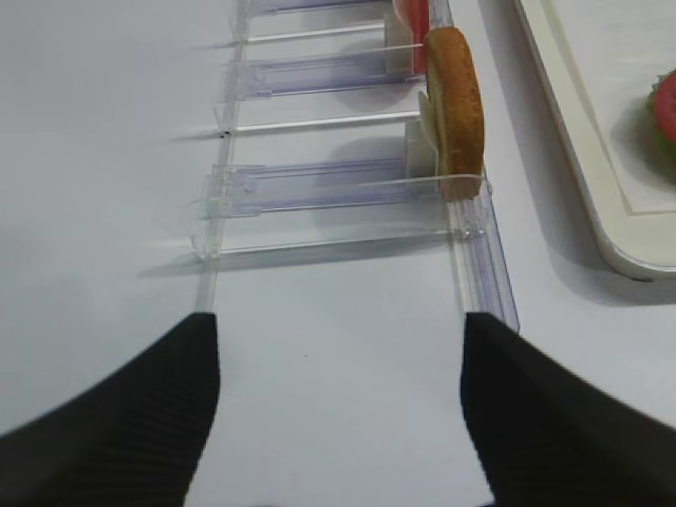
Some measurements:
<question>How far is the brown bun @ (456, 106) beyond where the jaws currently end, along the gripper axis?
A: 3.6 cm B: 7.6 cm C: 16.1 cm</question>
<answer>C</answer>
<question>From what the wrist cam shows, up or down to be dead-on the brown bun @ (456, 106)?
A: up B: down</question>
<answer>A</answer>
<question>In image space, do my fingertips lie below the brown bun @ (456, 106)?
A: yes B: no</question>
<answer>A</answer>
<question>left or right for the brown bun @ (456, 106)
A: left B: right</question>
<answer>B</answer>
